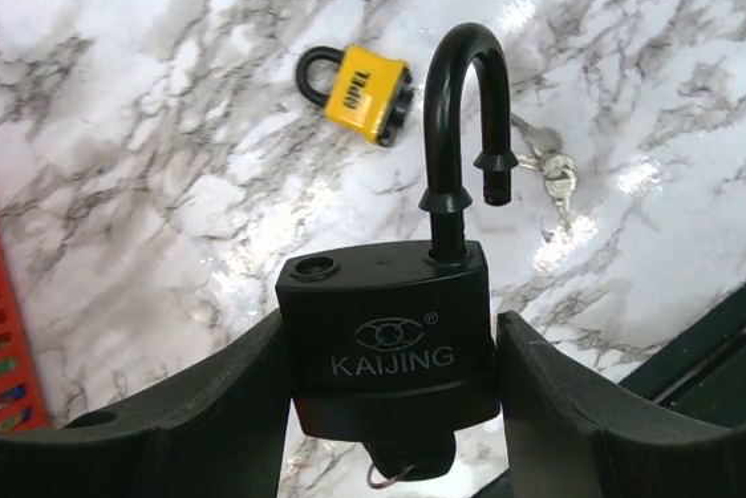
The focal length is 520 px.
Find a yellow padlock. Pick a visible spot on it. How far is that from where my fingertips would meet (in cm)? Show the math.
Where the fingertips would meet: pixel (399, 321), depth ≈ 14.9 cm
Yellow padlock: pixel (369, 100), depth ≈ 29.0 cm
Forward = object depth - fingertip depth = 29.0 - 14.9 = 14.1 cm
Right of the fingertips ≈ -2.3 cm
Down from the fingertips ≈ -10.6 cm
Distance = √(forward² + right² + down²) = √(14.1² + (-2.3)² + (-10.6)²) = 17.8 cm
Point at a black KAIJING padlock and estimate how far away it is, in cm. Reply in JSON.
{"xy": [386, 319], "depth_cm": 12.5}
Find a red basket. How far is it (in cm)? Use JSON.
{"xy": [17, 401], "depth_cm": 30.6}
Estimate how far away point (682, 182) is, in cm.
33.1
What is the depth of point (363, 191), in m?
0.325
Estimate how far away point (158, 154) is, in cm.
31.8
